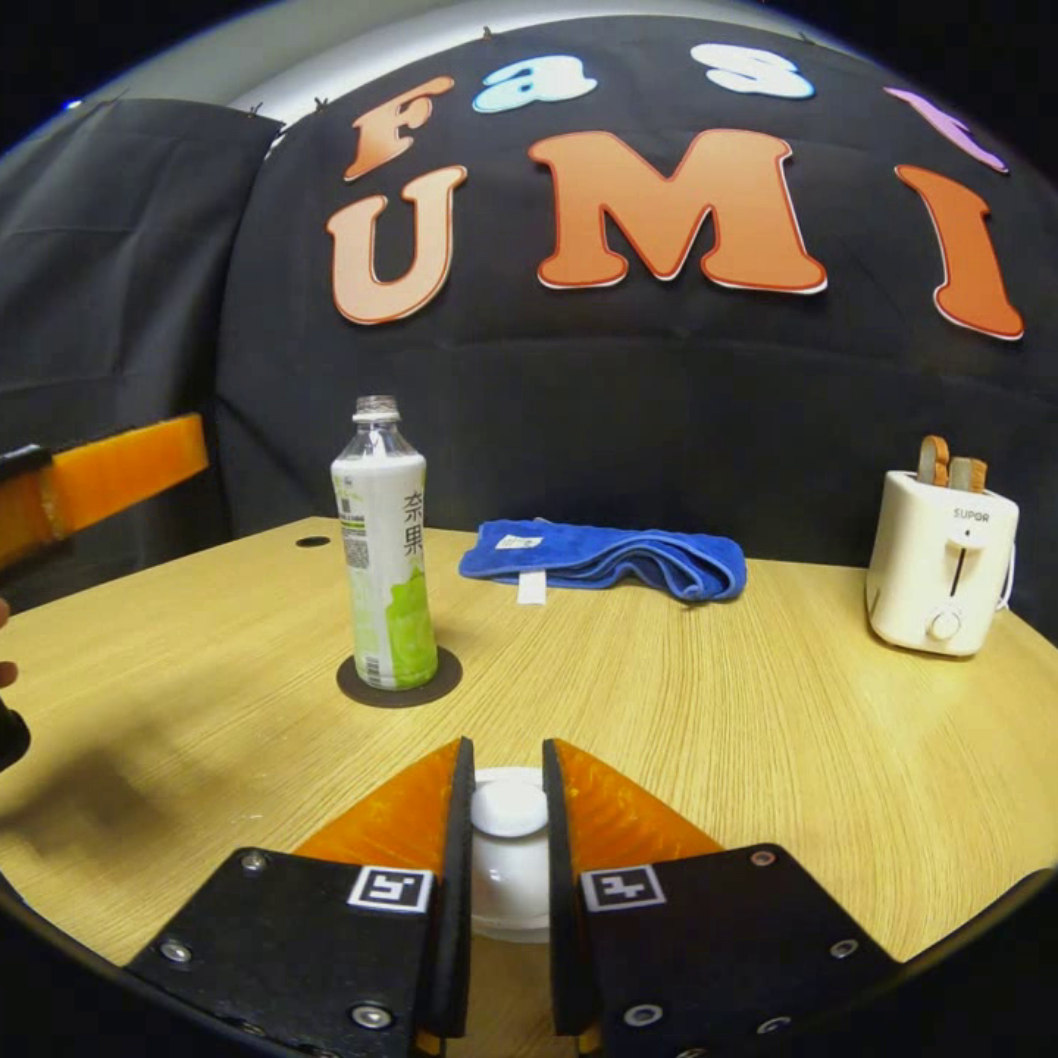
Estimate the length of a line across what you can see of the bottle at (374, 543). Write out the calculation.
Actual size ≈ 4.8 cm
Edges: (344, 545), (422, 540)
Size in pixels = sqrt((422 - 344)^2 + (545 - 540)^2) = 78 px
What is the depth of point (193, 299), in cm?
71.5
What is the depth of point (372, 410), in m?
0.262
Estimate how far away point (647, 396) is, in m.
0.517
